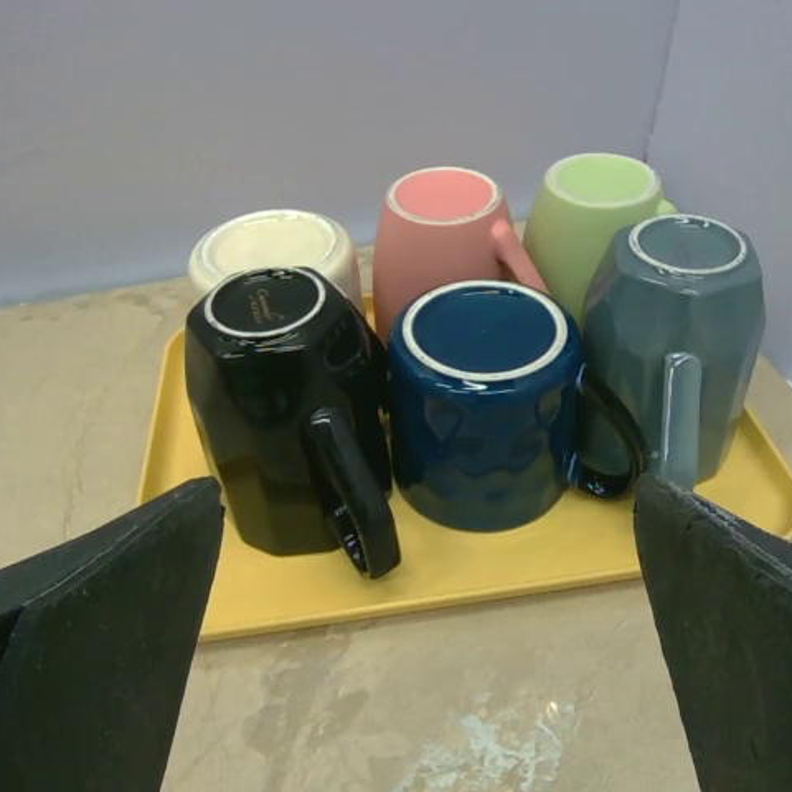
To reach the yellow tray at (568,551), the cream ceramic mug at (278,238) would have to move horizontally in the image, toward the right.
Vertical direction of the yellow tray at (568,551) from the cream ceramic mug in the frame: down
